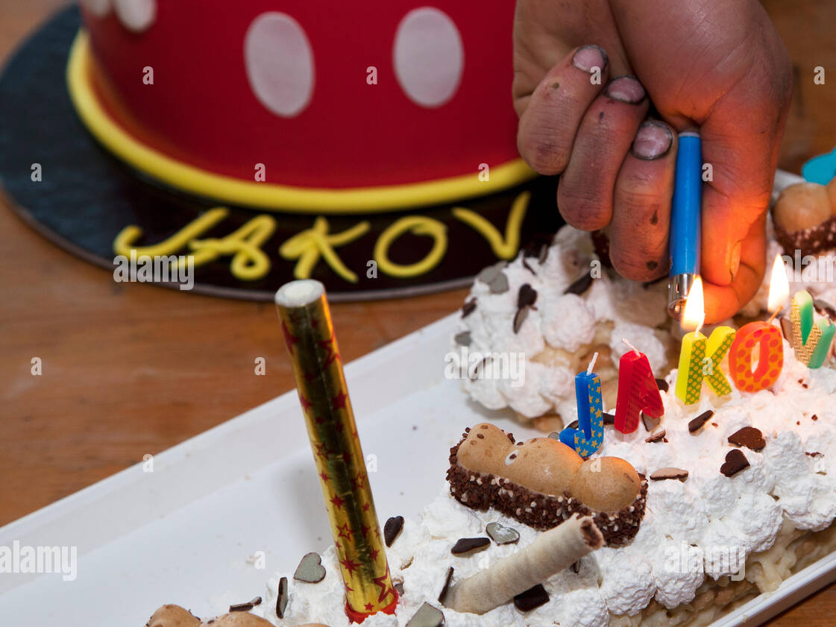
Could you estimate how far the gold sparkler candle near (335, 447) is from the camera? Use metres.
0.549
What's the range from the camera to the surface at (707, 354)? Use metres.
0.652
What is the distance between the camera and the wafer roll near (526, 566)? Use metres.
0.573
